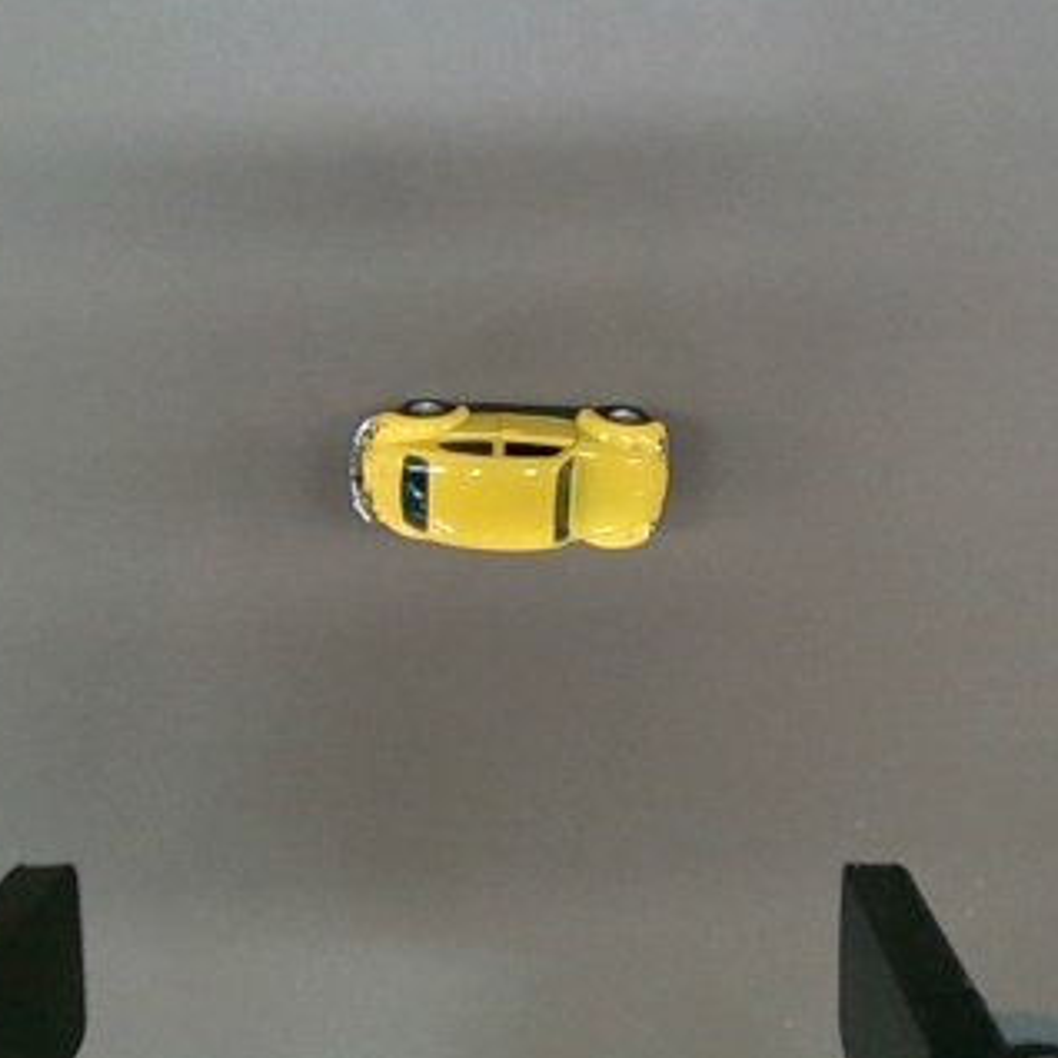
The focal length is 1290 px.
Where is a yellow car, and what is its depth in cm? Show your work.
Pixel: (450, 474)
Edges: (350, 471), (666, 482)
Span in the image = √((666 − 350)² + (482 − 471)²) = 316 px
Real span ≈ 10.8 cm
Distance from the camera = focal length × real span ÷ span in the image = 1290 × 10.8 ÷ 316 = 44.1 cm
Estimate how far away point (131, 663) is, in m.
0.480
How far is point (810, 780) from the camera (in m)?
0.508
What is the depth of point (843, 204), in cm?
43.3
